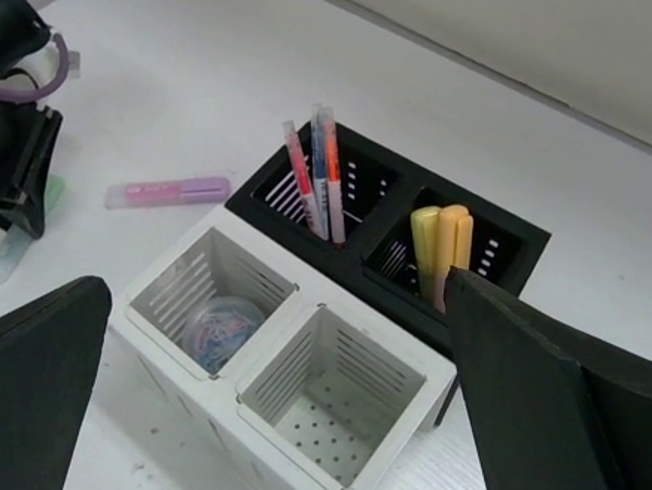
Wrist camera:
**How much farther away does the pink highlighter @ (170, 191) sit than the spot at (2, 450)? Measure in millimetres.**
About 454 millimetres.

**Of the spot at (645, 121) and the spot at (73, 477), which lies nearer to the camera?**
The spot at (73, 477).

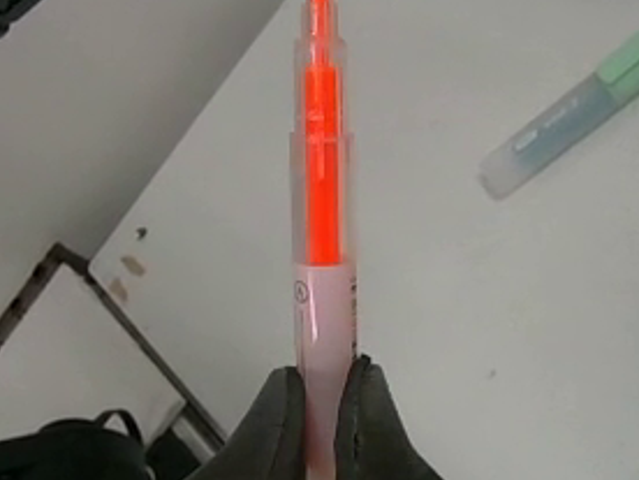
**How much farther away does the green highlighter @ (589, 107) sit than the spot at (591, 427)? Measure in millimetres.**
About 60 millimetres.

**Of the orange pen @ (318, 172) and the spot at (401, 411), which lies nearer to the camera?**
The orange pen @ (318, 172).

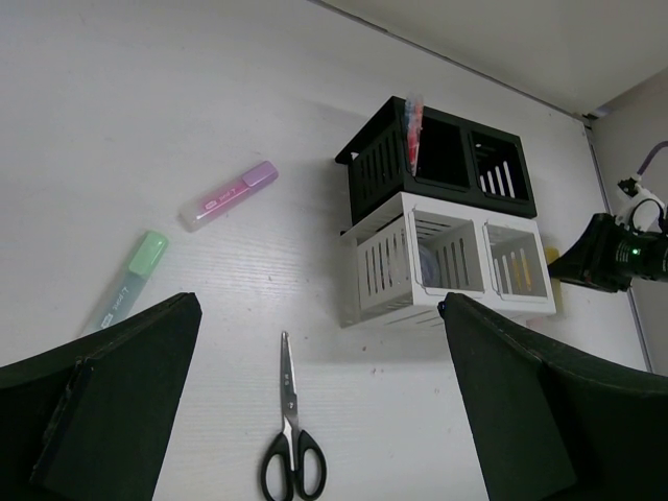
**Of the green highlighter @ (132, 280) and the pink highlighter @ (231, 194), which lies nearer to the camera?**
The green highlighter.

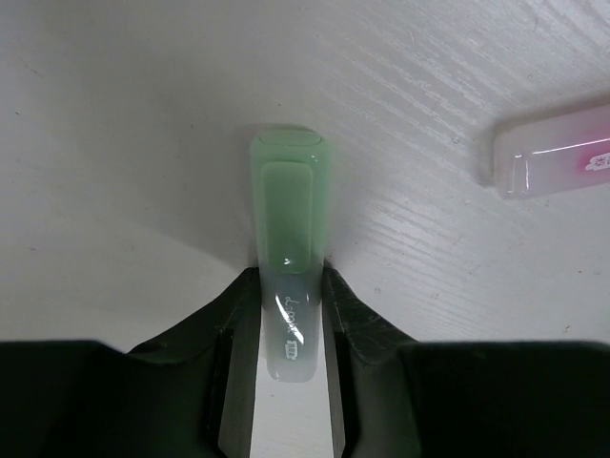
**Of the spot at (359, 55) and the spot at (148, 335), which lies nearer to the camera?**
The spot at (359, 55).

